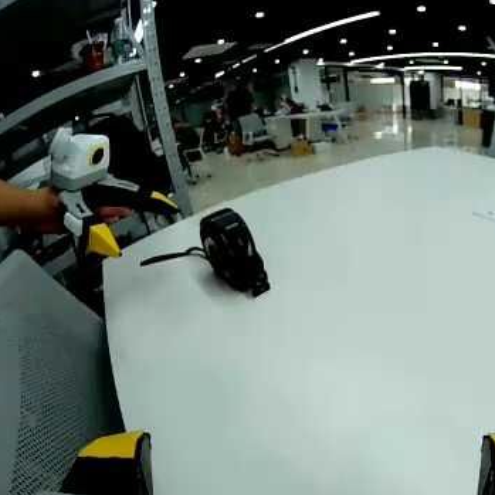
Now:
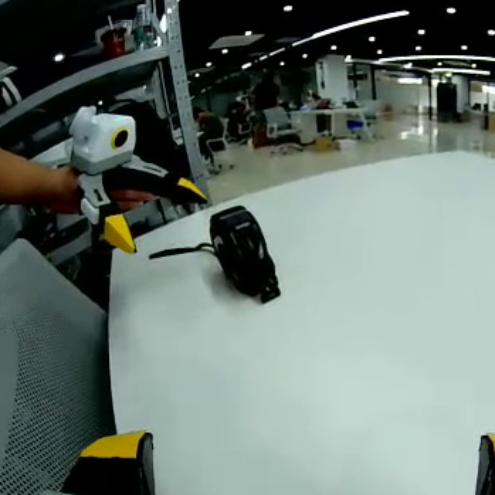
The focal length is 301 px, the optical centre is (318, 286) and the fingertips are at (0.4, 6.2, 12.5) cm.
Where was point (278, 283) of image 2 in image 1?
[267, 277]
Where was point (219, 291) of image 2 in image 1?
[211, 290]
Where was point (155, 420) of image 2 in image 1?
[154, 420]
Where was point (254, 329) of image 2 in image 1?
[248, 328]
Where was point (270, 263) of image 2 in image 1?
[258, 259]
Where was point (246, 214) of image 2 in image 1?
[234, 216]
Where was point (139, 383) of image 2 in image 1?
[139, 385]
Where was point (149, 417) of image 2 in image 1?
[148, 417]
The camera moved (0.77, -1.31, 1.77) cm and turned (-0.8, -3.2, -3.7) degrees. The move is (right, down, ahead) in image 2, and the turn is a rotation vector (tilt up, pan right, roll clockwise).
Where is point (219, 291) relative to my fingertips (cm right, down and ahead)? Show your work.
Same point in image 1: (211, 290)
Lens distortion: small
Corrected for the turn = (211, 290) rotated by (0.8, 3.2, 3.7) degrees = (230, 280)
Disparity in x = 230 - 219 = 11 px
Pixels from centre = 230 - 318 = -88 px
Depth = (focal length · move right - pixels from centre · move ahead) / disparity = (301 · 0.77 - (-88) · 1.77) / 11 = (231.77 - (-155.76)) / 11 = 387.53 / 11 = 35.2 cm
Right of the camera ≈ -12.1 cm
Down from the camera ≈ 0.5 cm
From the fingertips = (right, down, depth) - fingertips = (-12.1, 0.5, 35.2) - (0.4, 6.2, 12.5) = (-12.5, -5.7, 22.7) cm
Between the fingers? no
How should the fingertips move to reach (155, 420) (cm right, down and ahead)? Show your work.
Same point in image 1: (154, 420)
Lens distortion: too large to triangulate
Estimated depth ≈ 19.7 cm
Right of the camera ≈ -13.0 cm
Down from the camera ≈ 10.6 cm
From the fingertips = (right, down, depth) - fingertips = (-13.0, 10.6, 19.7) - (0.4, 6.2, 12.5) = (-13.4, 4.4, 7.2) cm
Between the fingers? no
